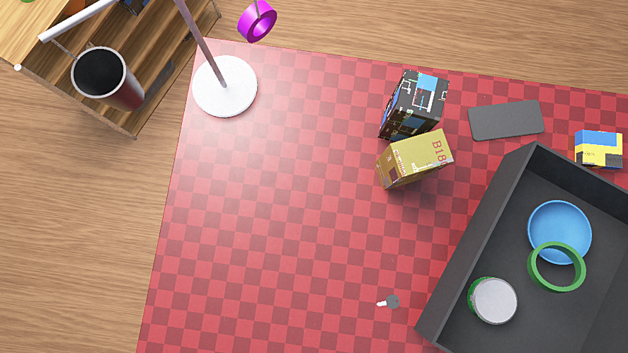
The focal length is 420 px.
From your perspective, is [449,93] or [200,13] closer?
[449,93]

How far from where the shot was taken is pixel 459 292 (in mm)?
699

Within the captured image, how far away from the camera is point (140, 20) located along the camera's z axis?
1370 millimetres

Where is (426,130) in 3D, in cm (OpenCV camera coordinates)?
(20.0, -8.2, 74.0)

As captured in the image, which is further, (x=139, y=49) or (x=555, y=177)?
(x=139, y=49)

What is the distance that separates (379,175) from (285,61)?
0.316 m

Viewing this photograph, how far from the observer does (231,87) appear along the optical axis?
0.866 m

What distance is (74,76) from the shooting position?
515 millimetres

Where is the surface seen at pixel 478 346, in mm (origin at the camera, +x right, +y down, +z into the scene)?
(316, 325, 797)

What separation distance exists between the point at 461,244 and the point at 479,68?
1243mm

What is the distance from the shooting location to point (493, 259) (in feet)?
2.702

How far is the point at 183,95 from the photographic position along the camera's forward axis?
1774 mm

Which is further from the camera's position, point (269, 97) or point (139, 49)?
point (139, 49)

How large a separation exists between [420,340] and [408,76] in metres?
0.497

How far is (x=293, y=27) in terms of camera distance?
6.001 ft

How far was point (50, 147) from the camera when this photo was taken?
5.682 ft

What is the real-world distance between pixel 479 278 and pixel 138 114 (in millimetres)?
1487

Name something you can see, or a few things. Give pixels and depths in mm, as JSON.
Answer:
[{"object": "box", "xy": [598, 149], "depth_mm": 837}, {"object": "phone", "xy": [505, 120], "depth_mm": 865}]
